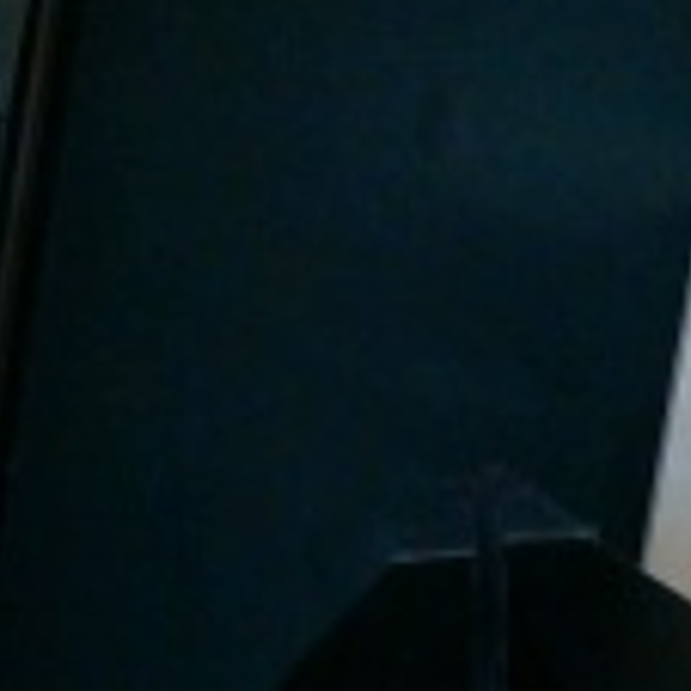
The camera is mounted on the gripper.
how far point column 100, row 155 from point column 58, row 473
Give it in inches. about 3.2 in
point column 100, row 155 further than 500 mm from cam no
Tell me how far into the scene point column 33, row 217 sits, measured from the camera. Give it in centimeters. about 33.5 cm
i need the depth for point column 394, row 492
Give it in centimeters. about 28.9 cm
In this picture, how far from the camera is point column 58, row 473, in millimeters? about 328 mm
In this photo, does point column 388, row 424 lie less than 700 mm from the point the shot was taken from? yes
